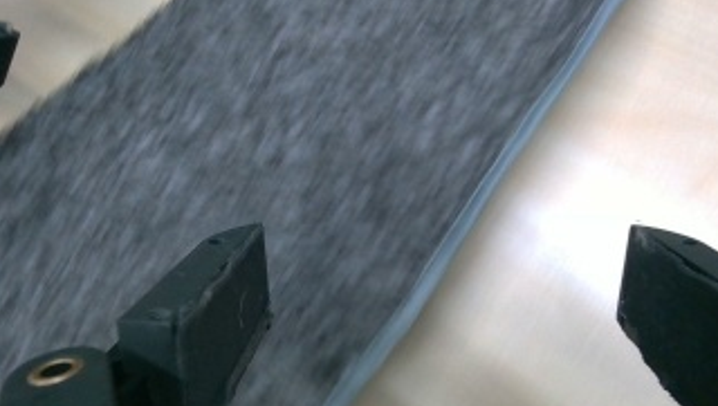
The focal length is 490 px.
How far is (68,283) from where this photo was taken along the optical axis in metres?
0.147

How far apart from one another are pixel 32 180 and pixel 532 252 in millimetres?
168

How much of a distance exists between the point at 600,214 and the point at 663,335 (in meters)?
0.075

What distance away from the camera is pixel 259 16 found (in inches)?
7.89

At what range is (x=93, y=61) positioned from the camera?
0.204 meters

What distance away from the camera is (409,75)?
17.7 centimetres

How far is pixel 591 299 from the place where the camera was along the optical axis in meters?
0.134

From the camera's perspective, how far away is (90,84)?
0.196 m

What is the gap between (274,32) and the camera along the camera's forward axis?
0.195 m

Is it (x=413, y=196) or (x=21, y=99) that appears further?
(x=21, y=99)

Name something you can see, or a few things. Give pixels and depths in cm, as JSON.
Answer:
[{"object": "cloth", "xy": [297, 131], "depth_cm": 17.1}]

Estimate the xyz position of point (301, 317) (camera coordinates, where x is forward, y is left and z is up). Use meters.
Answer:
(0.127, 0.015, -0.030)

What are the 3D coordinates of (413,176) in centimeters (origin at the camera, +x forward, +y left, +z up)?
(15.8, -1.8, 0.9)

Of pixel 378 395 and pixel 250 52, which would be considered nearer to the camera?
pixel 378 395

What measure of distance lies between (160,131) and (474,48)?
11.7 cm

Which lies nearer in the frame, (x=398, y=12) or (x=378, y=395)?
(x=378, y=395)

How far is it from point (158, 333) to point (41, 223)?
0.413 ft

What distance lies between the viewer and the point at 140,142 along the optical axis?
0.177 metres
